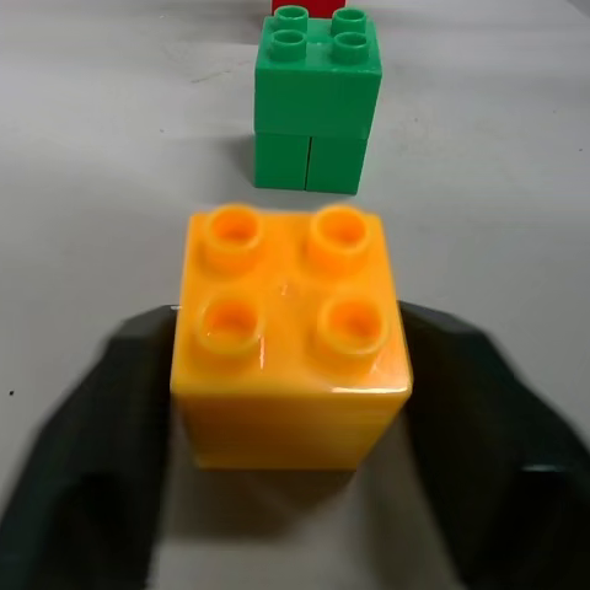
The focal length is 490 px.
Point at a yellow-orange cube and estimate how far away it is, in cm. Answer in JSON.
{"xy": [289, 357], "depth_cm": 7.1}
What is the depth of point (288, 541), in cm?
8.0
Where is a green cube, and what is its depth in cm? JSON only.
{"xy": [317, 105], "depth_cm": 12.4}
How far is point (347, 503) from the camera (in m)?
0.084
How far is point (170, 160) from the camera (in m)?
0.152
